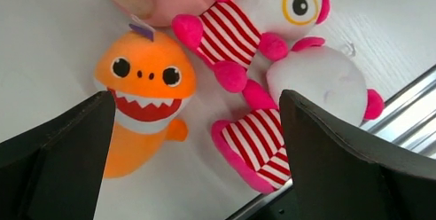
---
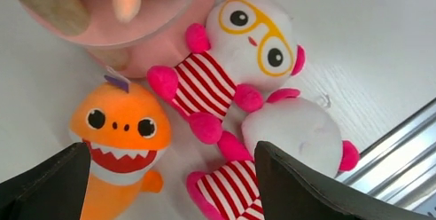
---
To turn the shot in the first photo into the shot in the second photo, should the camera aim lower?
No.

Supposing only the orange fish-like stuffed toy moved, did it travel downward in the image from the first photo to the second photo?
Yes.

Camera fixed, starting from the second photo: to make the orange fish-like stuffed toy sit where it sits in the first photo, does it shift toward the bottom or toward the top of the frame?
Toward the top.

